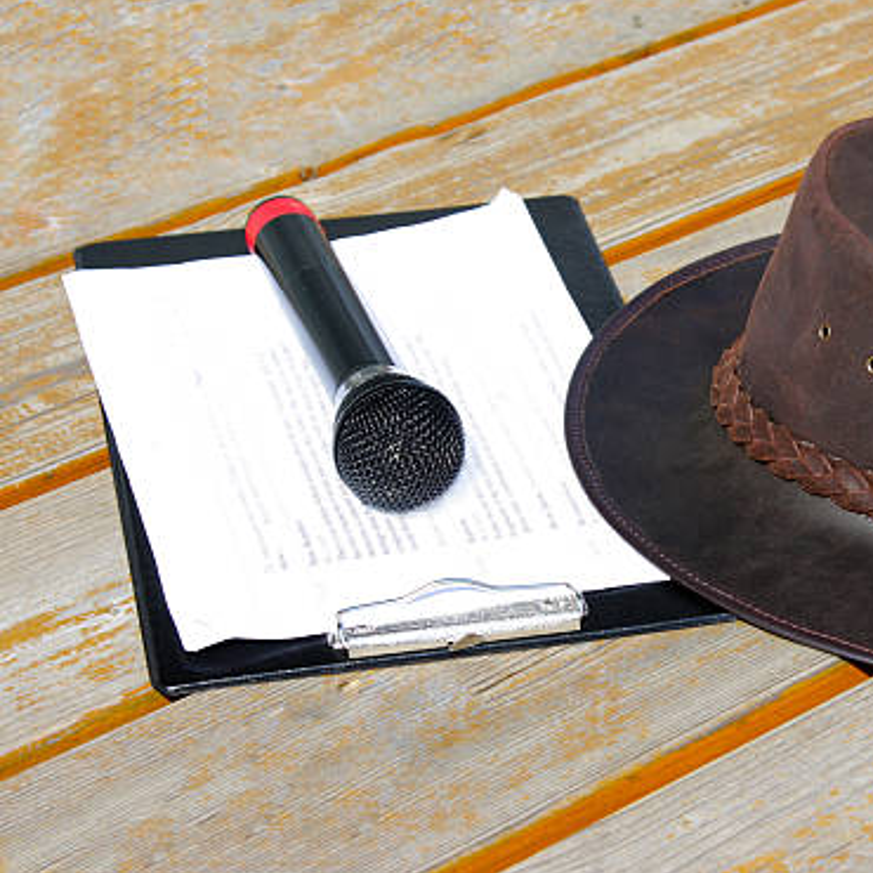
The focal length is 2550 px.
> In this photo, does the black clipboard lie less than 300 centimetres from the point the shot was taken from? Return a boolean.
true
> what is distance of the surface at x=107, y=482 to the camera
~122.6 centimetres
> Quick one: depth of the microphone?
~119.2 centimetres
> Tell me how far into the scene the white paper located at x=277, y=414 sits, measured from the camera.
~123.1 centimetres
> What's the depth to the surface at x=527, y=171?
~145.0 centimetres
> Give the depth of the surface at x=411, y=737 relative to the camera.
~110.5 centimetres
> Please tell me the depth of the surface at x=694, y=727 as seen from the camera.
~112.1 centimetres
